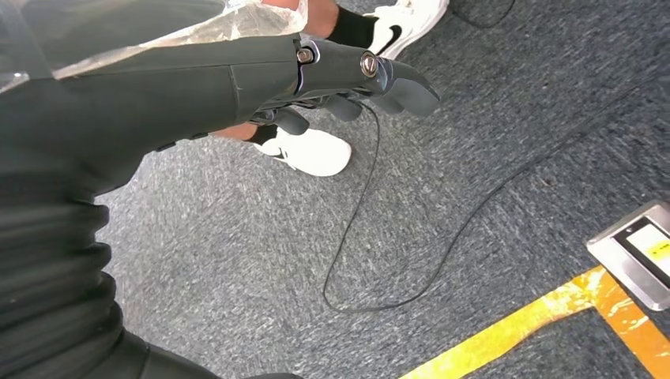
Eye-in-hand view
the point at (167, 325) distance to camera	105 cm.
the point at (515, 44) distance from the point at (506, 125)	19 cm.
the point at (536, 98) camera range	64 cm.
depth to the point at (350, 313)	70 cm.
the point at (506, 125) observed depth	65 cm.
the point at (445, 138) z-depth	71 cm.
